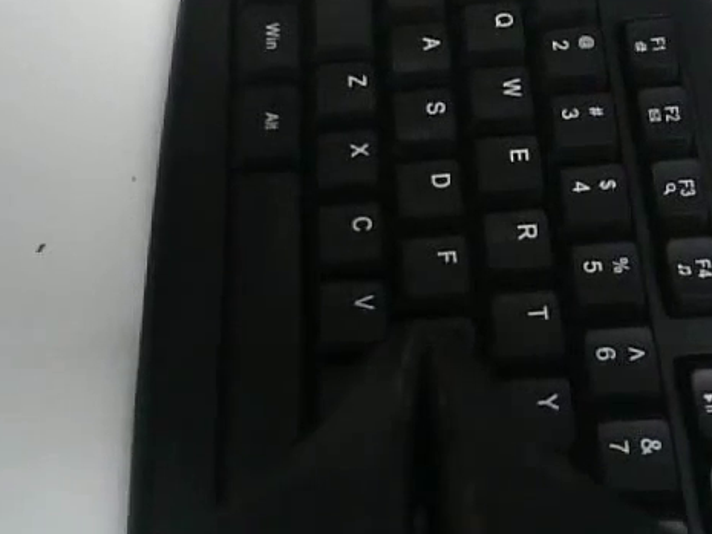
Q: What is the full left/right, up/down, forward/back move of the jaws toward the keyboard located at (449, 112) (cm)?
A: 0.8 cm to the right / 3.3 cm up / 8.1 cm forward
